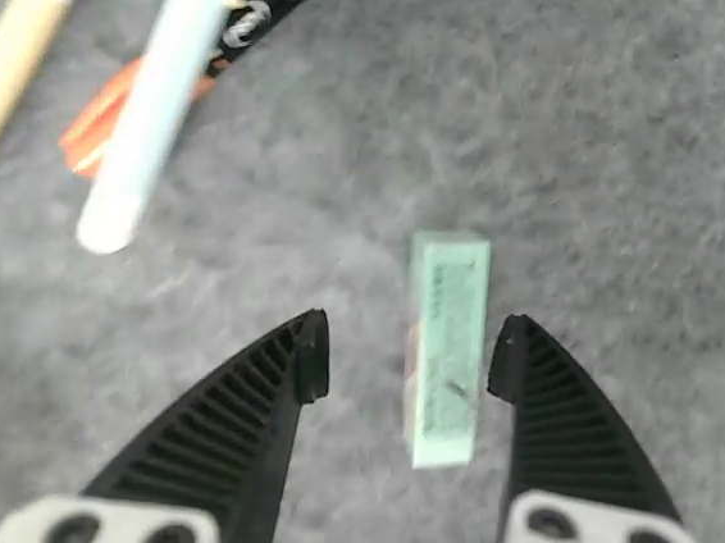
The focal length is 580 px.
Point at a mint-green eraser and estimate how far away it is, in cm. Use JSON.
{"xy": [448, 345], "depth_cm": 14.8}
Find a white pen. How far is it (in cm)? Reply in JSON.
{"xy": [167, 82], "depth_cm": 13.4}
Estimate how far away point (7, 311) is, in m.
0.170
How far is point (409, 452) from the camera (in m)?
0.162
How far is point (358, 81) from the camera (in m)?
0.151
